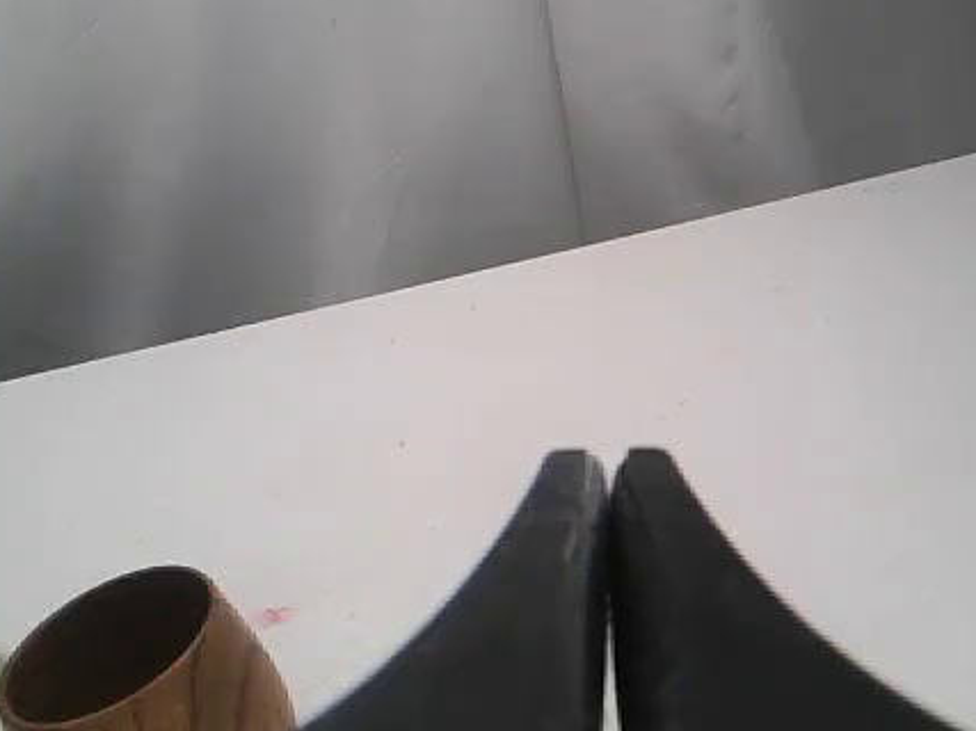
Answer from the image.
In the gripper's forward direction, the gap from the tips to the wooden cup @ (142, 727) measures 15 cm.
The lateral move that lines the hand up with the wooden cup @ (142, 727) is 12 cm left.
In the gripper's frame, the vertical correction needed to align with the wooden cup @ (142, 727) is 15 cm down.
